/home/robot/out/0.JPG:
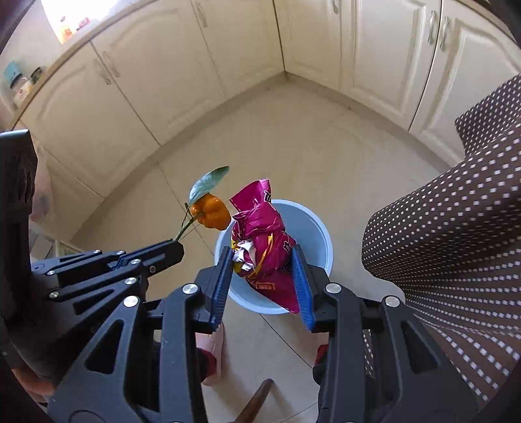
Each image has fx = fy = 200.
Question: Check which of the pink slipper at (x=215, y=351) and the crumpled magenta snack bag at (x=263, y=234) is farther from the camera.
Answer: pink slipper

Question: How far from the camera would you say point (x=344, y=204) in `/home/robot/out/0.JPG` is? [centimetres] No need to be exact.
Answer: 67

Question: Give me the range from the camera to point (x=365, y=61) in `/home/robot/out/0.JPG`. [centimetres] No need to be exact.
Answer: 61

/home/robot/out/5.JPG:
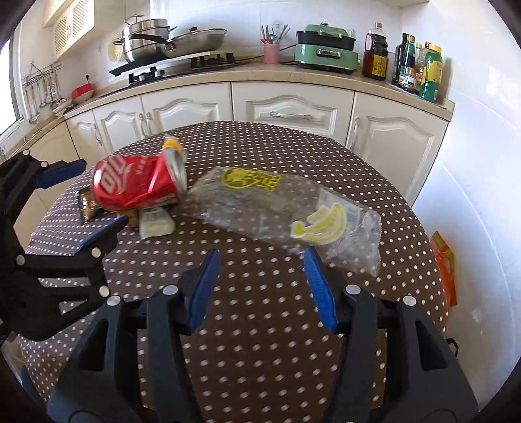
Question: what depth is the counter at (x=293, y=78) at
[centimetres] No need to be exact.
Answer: 53

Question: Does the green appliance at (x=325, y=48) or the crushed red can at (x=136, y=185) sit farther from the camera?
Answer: green appliance

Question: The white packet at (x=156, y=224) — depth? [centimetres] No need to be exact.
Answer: 18

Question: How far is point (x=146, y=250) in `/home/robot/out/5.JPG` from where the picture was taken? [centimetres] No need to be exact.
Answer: 17

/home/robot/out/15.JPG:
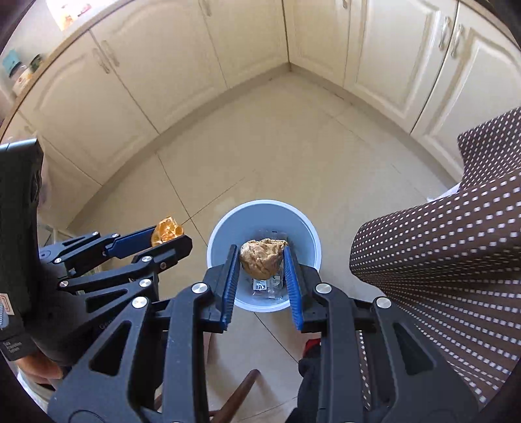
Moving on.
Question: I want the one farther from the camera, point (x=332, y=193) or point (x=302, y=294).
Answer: point (x=332, y=193)

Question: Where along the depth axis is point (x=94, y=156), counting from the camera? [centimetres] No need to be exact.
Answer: 68

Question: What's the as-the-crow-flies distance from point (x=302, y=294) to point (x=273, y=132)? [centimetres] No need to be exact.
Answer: 85

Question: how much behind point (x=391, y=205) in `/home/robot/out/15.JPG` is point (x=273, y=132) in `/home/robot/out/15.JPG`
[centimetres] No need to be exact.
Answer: 21

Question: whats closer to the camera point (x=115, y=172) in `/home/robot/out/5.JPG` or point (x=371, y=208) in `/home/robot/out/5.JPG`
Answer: point (x=115, y=172) in `/home/robot/out/5.JPG`

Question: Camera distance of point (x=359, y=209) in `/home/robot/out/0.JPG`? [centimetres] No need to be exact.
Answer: 65

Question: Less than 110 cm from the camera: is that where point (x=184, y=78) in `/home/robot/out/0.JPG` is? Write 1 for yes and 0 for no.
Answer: 1

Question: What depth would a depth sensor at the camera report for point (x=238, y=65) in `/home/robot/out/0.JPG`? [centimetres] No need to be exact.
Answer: 86

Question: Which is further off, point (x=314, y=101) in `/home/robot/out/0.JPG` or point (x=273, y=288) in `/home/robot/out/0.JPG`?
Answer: point (x=314, y=101) in `/home/robot/out/0.JPG`

